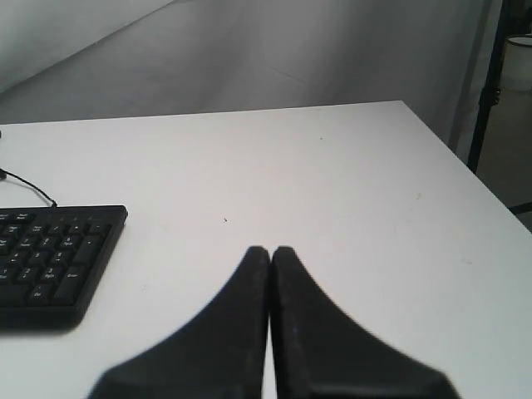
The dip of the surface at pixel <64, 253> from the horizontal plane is 2°.
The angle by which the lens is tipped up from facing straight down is 55°.
